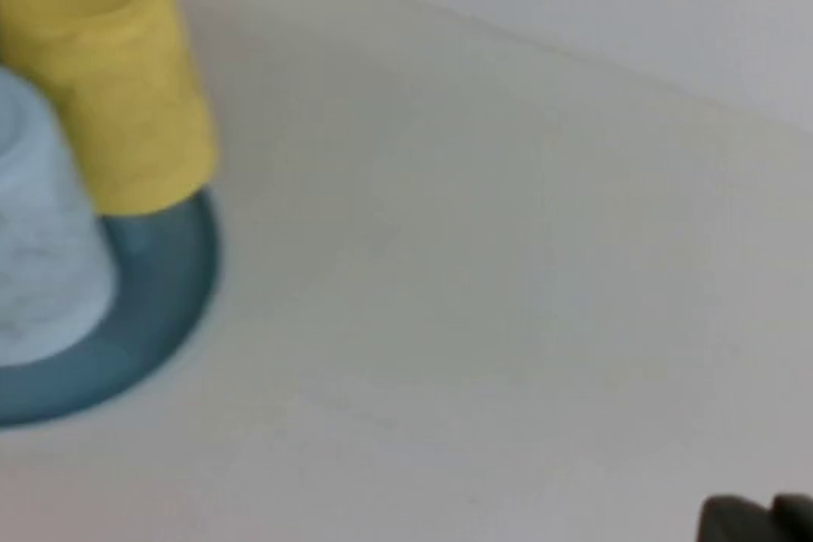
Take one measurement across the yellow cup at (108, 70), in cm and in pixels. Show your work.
True span: about 5.5 cm
Opposite edges: (44, 92), (187, 44)
Span in pixels = sqrt((187 - 44)^2 + (92 - 44)^2) = 151 px
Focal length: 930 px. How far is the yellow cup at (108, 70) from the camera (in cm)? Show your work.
Depth = focal length * true span / span in pixels = 930 * 5.5 / 151 = 33.9 cm
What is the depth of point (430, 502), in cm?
39.8
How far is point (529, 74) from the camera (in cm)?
55.6
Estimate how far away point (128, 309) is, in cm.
41.9
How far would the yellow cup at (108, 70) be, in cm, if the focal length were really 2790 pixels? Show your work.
Depth = focal length * true span / span in pixels = 2790 * 5.5 / 151 = 101.6 cm
